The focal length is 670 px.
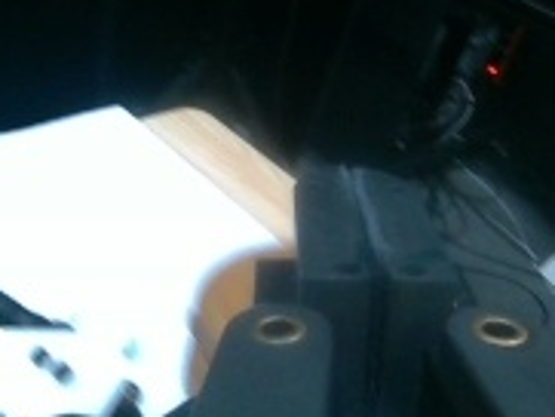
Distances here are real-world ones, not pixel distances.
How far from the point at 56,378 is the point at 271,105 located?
1.484 m

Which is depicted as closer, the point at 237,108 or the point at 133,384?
the point at 133,384

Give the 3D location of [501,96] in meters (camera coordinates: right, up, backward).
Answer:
(0.681, 0.341, -2.007)

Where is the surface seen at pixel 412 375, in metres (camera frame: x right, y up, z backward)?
(0.017, -0.020, -0.081)

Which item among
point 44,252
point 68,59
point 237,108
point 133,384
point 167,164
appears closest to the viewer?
point 133,384

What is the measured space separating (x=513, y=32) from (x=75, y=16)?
1275 millimetres

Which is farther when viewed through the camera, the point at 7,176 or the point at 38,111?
the point at 38,111

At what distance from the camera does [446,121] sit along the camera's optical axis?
77.16 inches

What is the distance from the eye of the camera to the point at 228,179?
614 mm

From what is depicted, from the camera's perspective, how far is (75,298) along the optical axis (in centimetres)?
44.3

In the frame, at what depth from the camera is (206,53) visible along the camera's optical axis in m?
1.509

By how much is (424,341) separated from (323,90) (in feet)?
5.193

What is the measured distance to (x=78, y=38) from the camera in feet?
4.096

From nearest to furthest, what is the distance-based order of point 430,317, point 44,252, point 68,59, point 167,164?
point 430,317 < point 44,252 < point 167,164 < point 68,59

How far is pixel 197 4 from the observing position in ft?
4.680

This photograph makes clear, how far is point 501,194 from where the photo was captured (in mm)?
2053

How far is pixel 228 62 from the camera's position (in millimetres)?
1515

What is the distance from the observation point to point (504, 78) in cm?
198.4

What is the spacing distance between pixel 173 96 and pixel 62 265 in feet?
3.605

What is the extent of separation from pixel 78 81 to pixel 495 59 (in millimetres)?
1239

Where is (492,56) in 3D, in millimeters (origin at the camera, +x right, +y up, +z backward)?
(637, 451, -1957)

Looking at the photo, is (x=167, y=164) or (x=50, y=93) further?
(x=50, y=93)

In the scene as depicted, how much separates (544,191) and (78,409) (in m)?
1.915
